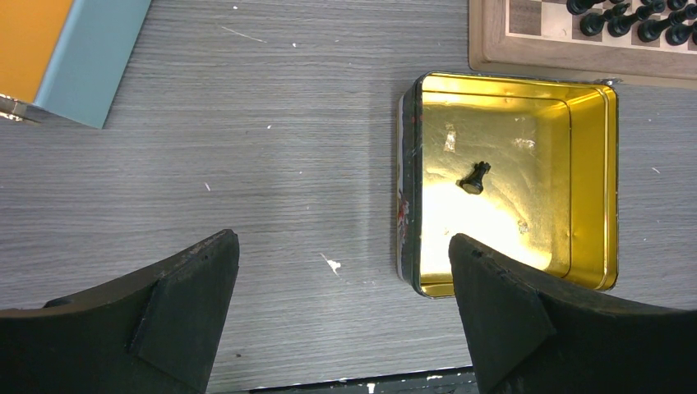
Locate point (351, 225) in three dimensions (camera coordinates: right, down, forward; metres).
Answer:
(0.003, 0.022, 0.304)

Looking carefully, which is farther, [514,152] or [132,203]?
[514,152]

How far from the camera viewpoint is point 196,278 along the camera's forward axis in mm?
107

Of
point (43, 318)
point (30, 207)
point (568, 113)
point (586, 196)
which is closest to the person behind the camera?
point (43, 318)

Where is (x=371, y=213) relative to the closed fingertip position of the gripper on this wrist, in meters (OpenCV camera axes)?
(0.023, -0.005, 0.157)

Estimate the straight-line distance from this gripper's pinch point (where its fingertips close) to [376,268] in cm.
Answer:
16.6

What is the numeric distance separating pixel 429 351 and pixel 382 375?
0.152ft

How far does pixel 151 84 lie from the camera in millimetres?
279

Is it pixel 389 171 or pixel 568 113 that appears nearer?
pixel 389 171

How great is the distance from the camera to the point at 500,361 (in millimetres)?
99

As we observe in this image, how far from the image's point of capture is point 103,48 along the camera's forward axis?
0.774 feet

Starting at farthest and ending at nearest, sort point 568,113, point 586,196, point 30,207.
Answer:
point 568,113
point 586,196
point 30,207

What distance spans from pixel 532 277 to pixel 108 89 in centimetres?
29.6

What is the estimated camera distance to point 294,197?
0.973 ft

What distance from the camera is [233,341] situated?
28.8 centimetres

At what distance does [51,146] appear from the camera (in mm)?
267

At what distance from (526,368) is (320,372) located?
0.25 metres

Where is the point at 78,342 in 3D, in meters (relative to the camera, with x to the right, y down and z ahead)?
(-0.047, 0.025, 0.061)

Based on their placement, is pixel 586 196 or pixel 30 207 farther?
pixel 586 196

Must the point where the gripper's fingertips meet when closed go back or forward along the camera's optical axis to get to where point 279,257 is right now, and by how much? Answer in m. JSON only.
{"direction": "forward", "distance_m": 0.145}

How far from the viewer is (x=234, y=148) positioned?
28.9 centimetres

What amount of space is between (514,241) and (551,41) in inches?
7.06

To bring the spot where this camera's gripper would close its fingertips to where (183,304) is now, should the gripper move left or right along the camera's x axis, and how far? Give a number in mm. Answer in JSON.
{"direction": "left", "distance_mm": 44}

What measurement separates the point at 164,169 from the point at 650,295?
0.47 meters

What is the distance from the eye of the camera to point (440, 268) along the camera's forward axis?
31.2cm

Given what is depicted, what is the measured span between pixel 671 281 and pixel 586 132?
0.19 metres

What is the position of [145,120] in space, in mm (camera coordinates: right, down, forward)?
(-160, -62, 278)
